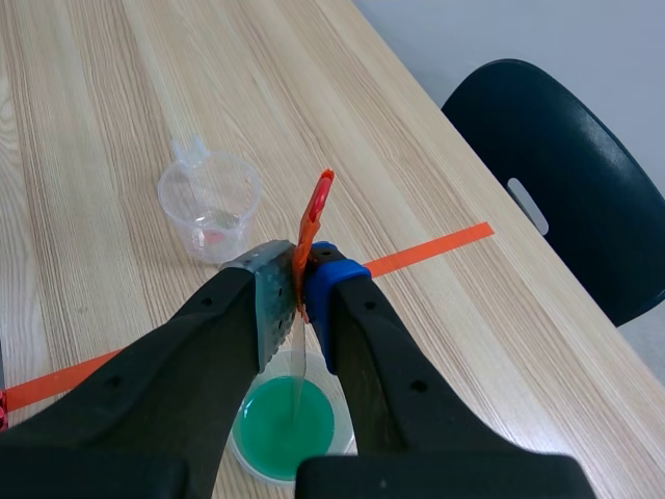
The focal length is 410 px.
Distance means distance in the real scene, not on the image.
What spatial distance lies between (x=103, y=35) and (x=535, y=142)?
2.170 ft

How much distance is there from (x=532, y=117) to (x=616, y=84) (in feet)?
1.50

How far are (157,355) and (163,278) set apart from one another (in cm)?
37.7

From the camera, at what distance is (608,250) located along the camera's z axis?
1.690 feet

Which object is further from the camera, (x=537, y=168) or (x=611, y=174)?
(x=537, y=168)

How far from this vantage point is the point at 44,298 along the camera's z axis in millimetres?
385

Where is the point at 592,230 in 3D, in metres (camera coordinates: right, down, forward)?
(0.337, -0.023, 0.535)

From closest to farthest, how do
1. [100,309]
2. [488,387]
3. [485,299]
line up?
[100,309] < [488,387] < [485,299]

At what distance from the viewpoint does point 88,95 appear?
53.0 centimetres

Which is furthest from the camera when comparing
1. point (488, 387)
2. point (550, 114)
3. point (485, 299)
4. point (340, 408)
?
point (550, 114)

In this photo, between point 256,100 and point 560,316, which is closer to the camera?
point 560,316

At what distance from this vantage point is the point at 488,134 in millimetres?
653

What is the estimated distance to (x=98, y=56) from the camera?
0.57m

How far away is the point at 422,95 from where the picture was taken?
648mm

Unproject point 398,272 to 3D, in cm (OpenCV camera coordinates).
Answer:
(6.8, 2.9, 46.7)

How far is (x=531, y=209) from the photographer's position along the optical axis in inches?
25.45

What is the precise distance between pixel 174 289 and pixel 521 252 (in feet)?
1.35

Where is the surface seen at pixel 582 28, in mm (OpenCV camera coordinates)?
(489, -439, 804)

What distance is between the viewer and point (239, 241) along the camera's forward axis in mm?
404

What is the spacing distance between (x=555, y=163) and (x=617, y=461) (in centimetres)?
38.1

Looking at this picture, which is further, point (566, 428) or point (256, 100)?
point (256, 100)

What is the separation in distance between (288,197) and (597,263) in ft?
1.34

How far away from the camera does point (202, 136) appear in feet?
1.73
